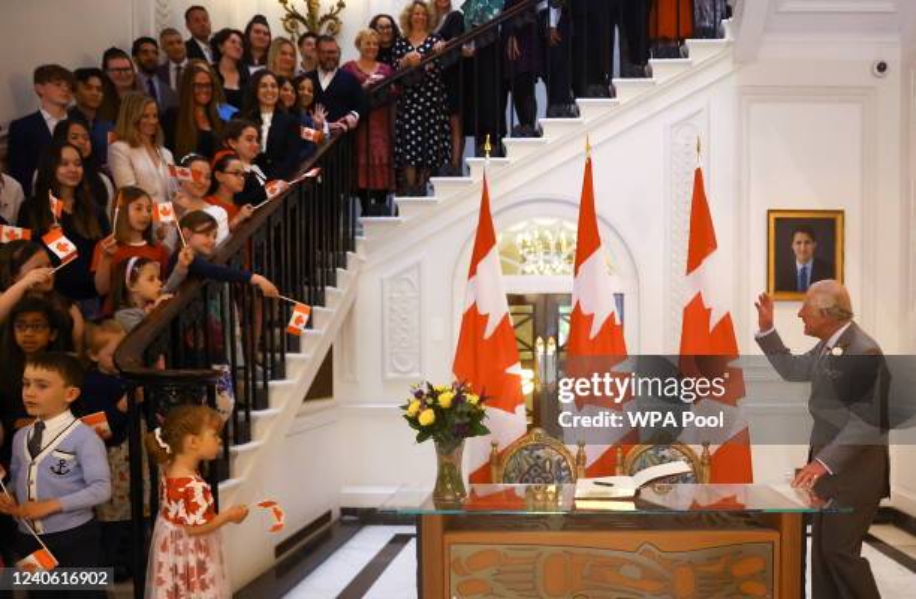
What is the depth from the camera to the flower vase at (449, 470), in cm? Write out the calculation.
Opposite edges: (446, 442), (450, 507)
Actual size parallel to the image plane ≈ 24.4 cm
Apparent size = sqrt((450 - 446)^2 + (507 - 442)^2) = 65 px
Focal length ≈ 910 px
Distance from the camera = focal length * actual size / apparent size = 910 * 24.4 / 65 = 341.6 cm
